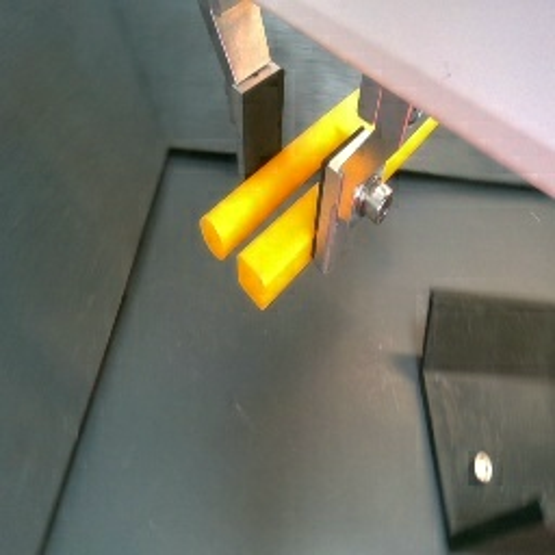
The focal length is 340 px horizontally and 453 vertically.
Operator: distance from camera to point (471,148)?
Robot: 30.5 cm
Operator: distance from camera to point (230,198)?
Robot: 14.3 cm
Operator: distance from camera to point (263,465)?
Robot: 19.6 cm
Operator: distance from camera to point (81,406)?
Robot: 19.6 cm
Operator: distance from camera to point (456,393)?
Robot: 21.3 cm
